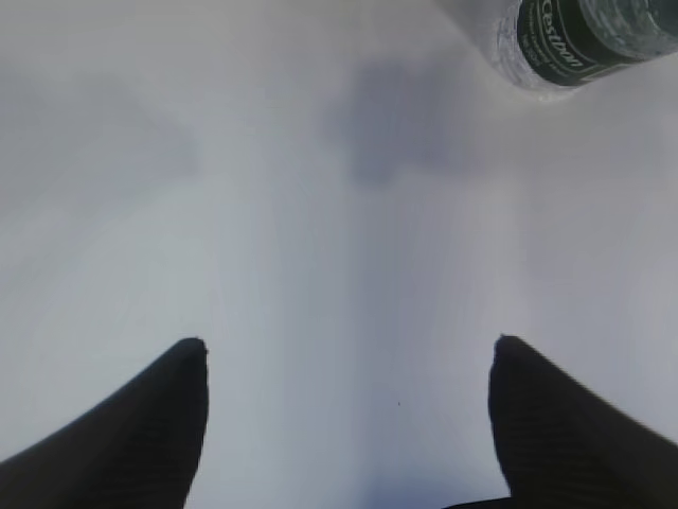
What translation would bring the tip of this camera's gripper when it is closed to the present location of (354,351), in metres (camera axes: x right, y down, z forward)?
(0.006, 0.033, 0.174)

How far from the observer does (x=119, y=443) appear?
7.7 cm

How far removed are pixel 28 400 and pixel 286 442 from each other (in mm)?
136

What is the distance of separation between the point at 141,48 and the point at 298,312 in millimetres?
160

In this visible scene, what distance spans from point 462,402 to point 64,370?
21.9 centimetres

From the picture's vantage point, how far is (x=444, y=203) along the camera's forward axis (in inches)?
11.68

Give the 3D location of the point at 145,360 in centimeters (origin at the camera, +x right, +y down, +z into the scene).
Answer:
(-10.3, 6.5, 27.9)

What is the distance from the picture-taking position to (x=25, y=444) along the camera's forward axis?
0.894 feet

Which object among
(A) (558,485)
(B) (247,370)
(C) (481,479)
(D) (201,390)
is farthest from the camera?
(C) (481,479)

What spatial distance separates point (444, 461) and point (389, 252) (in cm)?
12.7

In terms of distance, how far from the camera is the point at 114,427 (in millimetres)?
81

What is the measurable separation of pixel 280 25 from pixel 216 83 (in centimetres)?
4.5

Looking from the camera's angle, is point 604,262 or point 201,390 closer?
point 201,390

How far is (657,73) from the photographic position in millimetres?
310

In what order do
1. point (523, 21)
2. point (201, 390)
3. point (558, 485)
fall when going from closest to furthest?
point (558, 485)
point (201, 390)
point (523, 21)

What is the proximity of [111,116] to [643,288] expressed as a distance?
31.8 centimetres

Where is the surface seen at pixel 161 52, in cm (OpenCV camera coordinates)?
(-9.1, -9.5, 27.0)

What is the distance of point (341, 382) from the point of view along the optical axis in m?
0.295

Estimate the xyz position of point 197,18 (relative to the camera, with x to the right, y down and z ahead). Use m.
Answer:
(-0.073, -0.113, 0.271)

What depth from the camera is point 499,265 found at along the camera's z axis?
0.304 metres

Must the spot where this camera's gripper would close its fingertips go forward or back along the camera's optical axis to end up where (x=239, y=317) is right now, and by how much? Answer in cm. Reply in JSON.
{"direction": "forward", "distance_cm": 16.4}

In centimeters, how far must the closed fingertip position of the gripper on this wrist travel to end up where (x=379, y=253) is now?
17.5

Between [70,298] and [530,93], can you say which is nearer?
[70,298]

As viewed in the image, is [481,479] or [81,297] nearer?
[81,297]

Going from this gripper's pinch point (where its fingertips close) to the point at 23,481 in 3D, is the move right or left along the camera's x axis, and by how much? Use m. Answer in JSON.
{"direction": "left", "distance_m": 0.042}

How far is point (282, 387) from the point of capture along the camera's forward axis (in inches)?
11.42

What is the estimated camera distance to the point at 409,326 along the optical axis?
0.298 metres
